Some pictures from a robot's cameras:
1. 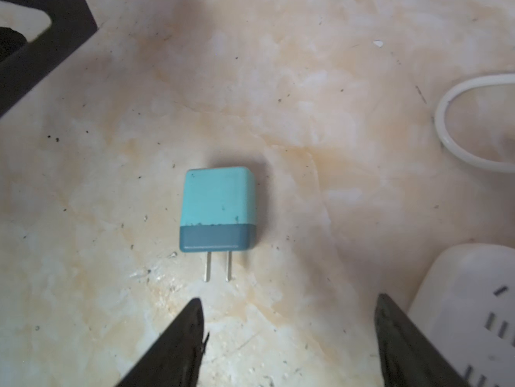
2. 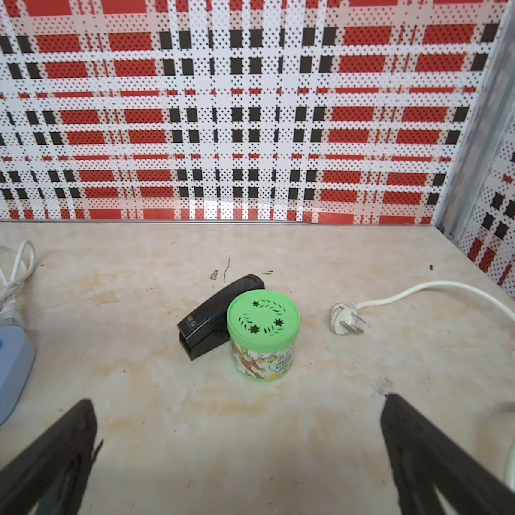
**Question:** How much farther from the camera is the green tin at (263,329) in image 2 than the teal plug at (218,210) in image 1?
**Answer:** 10.9 centimeters

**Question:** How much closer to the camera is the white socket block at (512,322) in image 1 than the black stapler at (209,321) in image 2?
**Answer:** 16.4 centimeters

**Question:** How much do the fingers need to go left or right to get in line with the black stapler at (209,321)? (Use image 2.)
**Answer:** 2.2 centimeters left

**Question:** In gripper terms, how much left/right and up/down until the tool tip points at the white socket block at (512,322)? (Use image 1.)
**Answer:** 10.8 centimeters right, 2.9 centimeters down

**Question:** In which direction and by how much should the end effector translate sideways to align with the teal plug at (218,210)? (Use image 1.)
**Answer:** 3.7 centimeters left

